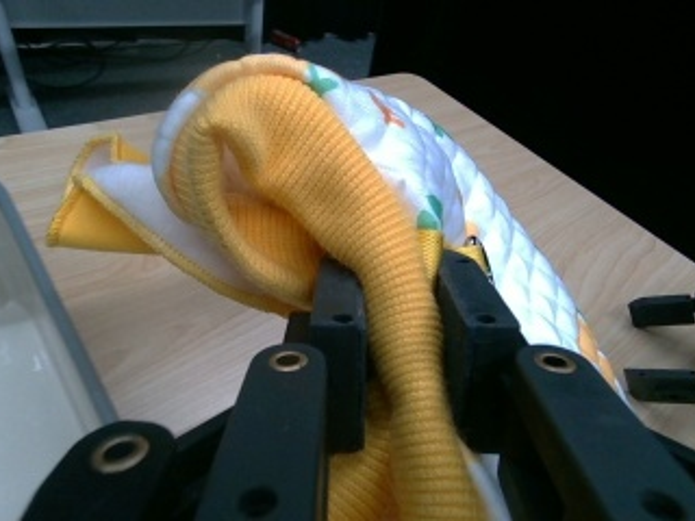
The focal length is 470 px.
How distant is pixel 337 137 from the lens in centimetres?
9.0

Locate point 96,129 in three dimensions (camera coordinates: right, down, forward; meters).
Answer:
(-0.214, -0.112, 0.400)

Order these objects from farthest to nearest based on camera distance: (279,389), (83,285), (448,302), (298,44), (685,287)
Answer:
(298,44)
(685,287)
(83,285)
(448,302)
(279,389)

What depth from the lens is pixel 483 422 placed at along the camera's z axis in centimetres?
7.8

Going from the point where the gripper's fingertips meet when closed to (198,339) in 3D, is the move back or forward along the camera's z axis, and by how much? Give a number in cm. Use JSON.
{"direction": "forward", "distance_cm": 16.5}

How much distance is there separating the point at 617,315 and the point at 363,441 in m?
0.35

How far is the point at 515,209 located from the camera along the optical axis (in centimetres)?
44.0

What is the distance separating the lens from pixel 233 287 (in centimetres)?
11.3

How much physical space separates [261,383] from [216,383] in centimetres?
21.2

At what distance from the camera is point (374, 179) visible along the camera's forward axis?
91mm

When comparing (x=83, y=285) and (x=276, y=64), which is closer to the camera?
(x=276, y=64)

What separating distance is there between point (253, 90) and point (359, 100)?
24 mm

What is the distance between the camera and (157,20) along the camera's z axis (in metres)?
1.46

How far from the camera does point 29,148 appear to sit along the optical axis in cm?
36.7

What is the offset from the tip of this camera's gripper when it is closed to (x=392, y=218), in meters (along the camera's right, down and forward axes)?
(-0.001, -0.016, -0.023)

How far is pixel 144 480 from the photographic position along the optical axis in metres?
0.05

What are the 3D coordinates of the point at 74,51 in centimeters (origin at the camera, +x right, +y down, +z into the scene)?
(-101.3, -77.9, 174.0)

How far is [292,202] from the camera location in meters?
0.09

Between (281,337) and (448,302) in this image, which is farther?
(281,337)

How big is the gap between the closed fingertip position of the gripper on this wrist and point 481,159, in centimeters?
41.5

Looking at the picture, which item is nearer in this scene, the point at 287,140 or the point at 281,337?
the point at 287,140

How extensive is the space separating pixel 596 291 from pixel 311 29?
2252 millimetres

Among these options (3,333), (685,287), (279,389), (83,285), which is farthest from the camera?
(685,287)

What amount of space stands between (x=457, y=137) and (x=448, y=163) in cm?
41.3

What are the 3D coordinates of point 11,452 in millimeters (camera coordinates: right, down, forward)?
(-155, 89, 216)

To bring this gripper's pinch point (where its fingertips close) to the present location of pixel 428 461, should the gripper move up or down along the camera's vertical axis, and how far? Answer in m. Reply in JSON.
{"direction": "down", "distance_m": 0.025}

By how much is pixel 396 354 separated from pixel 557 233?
38.9cm
